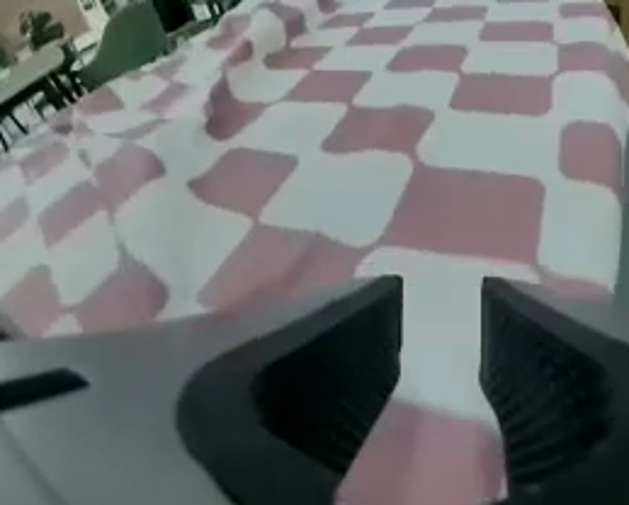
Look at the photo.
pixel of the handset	not in frame
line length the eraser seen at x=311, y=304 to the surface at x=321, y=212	not found
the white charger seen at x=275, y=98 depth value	not in the image
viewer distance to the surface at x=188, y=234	0.271 m
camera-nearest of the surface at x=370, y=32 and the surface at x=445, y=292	the surface at x=445, y=292
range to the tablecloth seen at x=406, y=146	0.249 m
